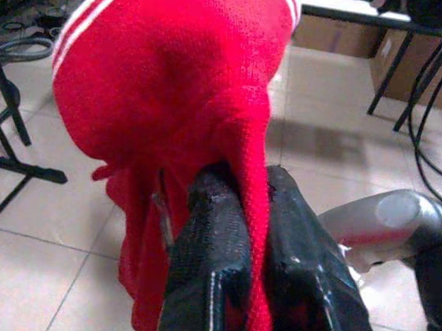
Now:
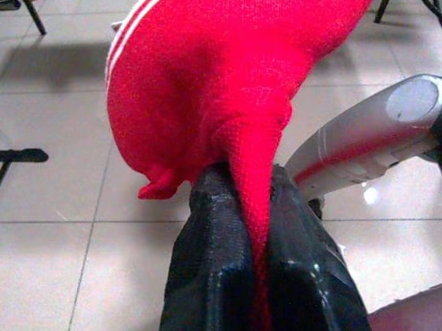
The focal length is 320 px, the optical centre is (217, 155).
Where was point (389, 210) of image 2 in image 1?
[378, 315]
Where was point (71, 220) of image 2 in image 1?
[68, 245]
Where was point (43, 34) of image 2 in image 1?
hidden
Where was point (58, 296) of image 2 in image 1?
[33, 318]
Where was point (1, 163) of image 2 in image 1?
[23, 175]
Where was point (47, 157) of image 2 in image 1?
[66, 180]
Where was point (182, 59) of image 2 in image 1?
moved
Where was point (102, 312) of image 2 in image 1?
out of view
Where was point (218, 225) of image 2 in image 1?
on the gripper
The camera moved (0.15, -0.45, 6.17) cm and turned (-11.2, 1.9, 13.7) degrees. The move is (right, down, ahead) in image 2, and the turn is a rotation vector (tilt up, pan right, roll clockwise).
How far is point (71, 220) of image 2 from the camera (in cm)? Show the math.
Match in image 1: (68, 245)
Lens distortion: small
Without the rotation = (68, 245) rotated by (11.2, -1.9, -13.7) degrees = (80, 214)
Disparity in x = 80 - 71 = 9 px, too small to triangulate
Depth by eye: about 94.8 cm
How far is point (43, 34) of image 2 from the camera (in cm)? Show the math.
Match in image 1: hidden, so can't triangulate
Depth by eye: about 145.7 cm
